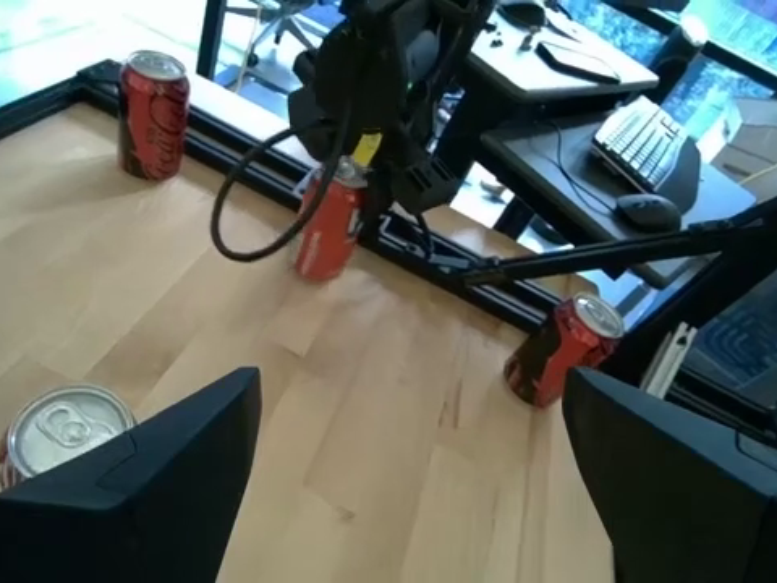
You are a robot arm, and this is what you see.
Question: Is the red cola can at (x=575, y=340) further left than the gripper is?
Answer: No.

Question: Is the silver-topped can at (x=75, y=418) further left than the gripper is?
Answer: Yes.

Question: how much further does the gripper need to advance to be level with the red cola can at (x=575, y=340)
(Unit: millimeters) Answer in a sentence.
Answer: Along where the gripper points, the separation between its tips and the red cola can at (x=575, y=340) is 348 millimeters.

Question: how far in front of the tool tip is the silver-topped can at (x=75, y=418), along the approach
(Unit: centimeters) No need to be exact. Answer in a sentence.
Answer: The remaining forward travel before the fingers are even with the silver-topped can at (x=75, y=418) is 13 centimeters.

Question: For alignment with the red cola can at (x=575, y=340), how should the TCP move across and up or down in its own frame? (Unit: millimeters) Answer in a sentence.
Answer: To line the gripper up with the red cola can at (x=575, y=340) in its own frame, it should move 190 millimeters to the right and 149 millimeters down.

